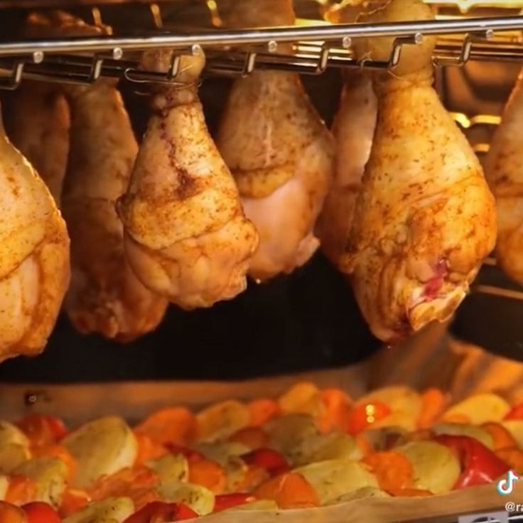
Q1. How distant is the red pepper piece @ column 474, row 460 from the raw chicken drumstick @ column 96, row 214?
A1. 0.203 m

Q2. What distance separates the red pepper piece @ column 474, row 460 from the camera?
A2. 0.738 m

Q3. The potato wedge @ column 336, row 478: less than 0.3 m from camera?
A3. no

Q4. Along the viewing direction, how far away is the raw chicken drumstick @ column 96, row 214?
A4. 0.695 m

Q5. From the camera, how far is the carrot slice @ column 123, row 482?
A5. 0.733 m

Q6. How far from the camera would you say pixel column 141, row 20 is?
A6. 0.774 m

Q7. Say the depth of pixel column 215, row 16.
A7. 0.775 m

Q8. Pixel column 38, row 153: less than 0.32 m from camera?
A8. no

